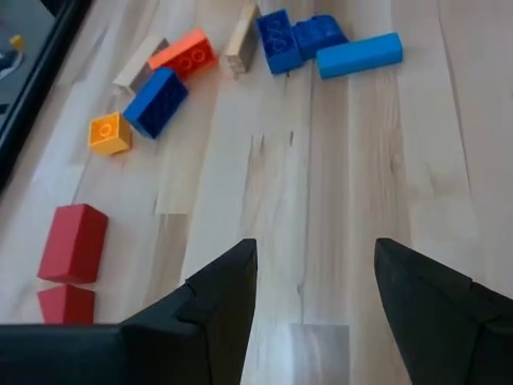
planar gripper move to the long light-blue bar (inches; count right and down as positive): [2.3, -2.7]
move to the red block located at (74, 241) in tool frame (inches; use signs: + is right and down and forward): [-7.0, 2.9, 5.9]
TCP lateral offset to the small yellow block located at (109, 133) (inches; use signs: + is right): -7.1
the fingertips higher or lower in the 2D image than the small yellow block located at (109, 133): lower
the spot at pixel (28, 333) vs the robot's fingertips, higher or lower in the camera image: lower
